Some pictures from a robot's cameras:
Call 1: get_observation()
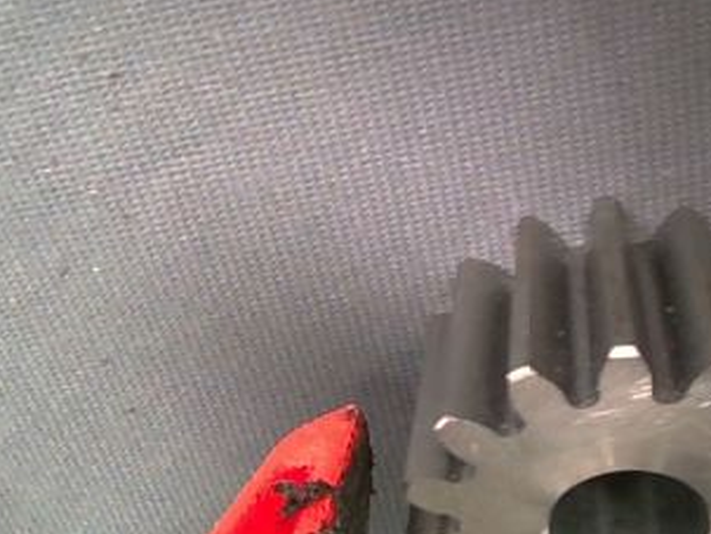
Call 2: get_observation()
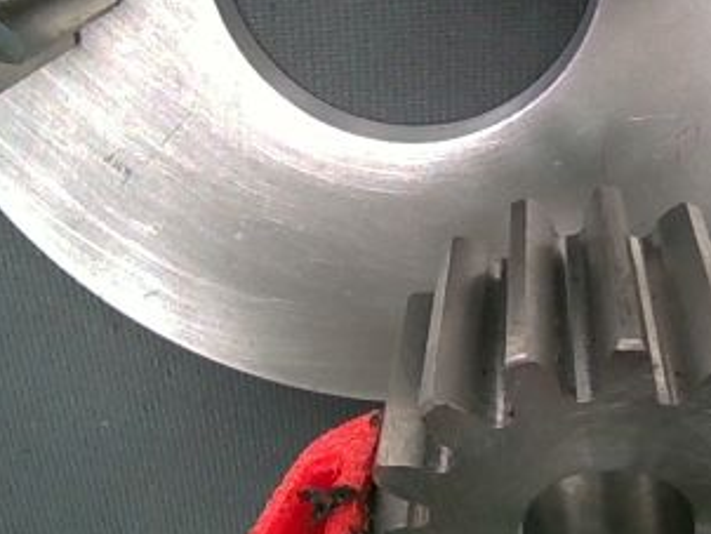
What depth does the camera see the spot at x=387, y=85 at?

126mm from the camera.

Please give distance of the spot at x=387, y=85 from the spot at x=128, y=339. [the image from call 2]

roughly 61mm

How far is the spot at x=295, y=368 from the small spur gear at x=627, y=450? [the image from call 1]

Just about 47mm.

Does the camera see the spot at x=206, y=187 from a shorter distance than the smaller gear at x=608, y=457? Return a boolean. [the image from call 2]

false

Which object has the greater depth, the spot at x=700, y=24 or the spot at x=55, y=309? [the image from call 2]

The spot at x=55, y=309 is the farther one.

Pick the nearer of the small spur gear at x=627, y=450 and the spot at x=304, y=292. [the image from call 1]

I'd say the small spur gear at x=627, y=450.

